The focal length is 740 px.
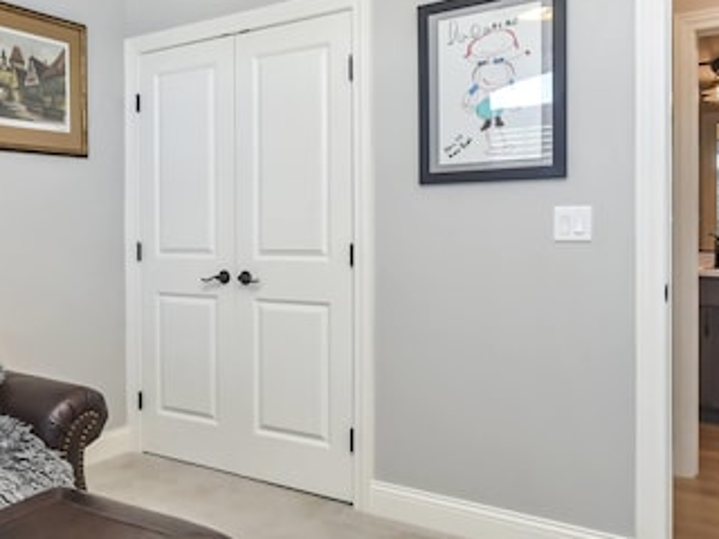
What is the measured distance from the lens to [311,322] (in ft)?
10.2

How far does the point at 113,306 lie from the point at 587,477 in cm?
228

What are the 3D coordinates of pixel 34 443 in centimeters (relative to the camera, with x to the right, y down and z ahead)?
(-91, 49, 196)

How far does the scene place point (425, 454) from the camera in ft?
9.17

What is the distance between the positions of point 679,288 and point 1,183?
3.08 meters

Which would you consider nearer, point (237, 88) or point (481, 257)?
point (481, 257)

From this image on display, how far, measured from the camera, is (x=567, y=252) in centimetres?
255

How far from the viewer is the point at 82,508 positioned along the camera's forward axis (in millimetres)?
1687

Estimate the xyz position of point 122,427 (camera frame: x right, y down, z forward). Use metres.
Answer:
(-1.20, 0.80, 3.58)

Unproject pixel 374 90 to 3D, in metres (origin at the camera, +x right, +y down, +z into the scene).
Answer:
(0.05, -0.68, 2.92)

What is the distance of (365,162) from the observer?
9.61 feet

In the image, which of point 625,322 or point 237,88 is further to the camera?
point 237,88

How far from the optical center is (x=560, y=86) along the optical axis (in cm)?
255

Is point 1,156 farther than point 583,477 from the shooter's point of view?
Yes

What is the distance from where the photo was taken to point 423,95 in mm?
2800

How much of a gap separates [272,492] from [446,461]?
2.67 ft

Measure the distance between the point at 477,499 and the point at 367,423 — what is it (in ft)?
1.68

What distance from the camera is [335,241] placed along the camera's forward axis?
3018mm

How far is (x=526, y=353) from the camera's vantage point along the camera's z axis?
8.57 ft

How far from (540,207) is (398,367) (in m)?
0.79

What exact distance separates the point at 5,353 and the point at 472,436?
6.43ft
